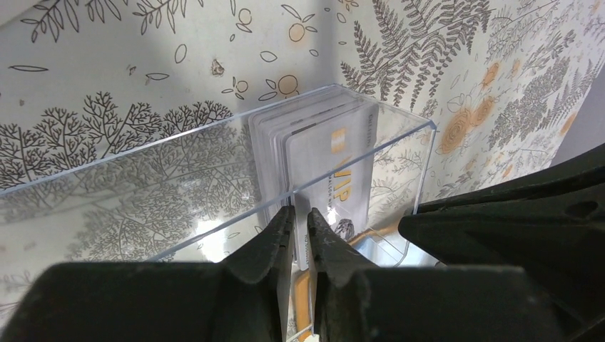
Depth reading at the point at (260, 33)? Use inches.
5.1 in.

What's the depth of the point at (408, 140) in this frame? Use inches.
9.5 in.

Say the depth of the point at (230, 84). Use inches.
5.3 in.

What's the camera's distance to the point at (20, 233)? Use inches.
4.5 in.

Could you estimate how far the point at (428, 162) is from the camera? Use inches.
10.2 in.

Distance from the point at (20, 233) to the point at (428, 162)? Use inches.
10.2 in.

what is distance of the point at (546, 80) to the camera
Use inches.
13.8 in.

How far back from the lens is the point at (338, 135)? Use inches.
5.6 in.

